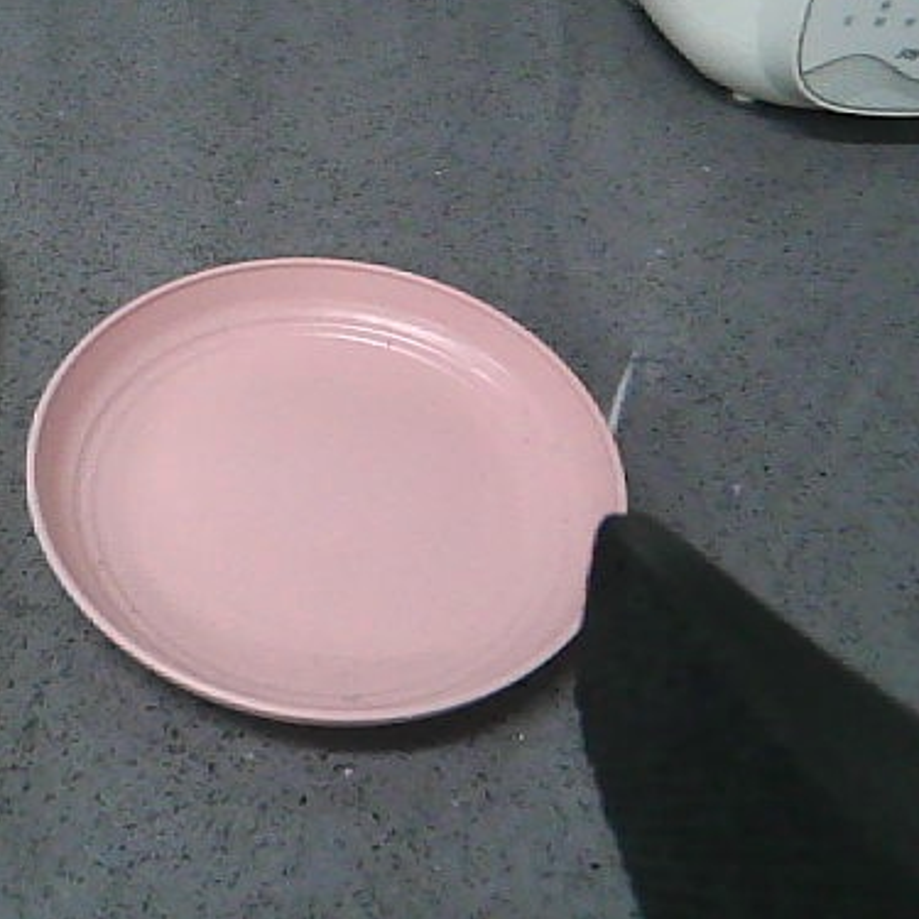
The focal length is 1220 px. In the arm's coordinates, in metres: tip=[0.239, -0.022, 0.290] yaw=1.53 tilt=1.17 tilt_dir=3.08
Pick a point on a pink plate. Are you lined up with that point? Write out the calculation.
Pink plate: at (324, 488)
Going straight down, the gripper lands: below the image
Gap right in the image ≈ 0.025 m
Gap up in the image ≈ 0.193 m
Image right, in the arm's axes = (cos(yaw), sin(yaw)) = (cos(1.53), sin(1.53)) = (0.041, 0.999)
Image up, in the arm's axes = (-sin(yaw), cos(yaw)) = (-0.999, 0.041)
Move = gap right × image right + gap up × image up = 0.025 × (0.041, 0.999) + 0.193 × (-0.999, 0.041) = (-0.192, 0.033) m
New position = tip + move = (0.239, -0.022) + (-0.192, 0.033) = (0.047, 0.011) m
Distance to move = √((-0.192)² + 0.033²) = 0.195 m
Lined up (within 0.02 m)? 0.195 ≥ 0.02, so no
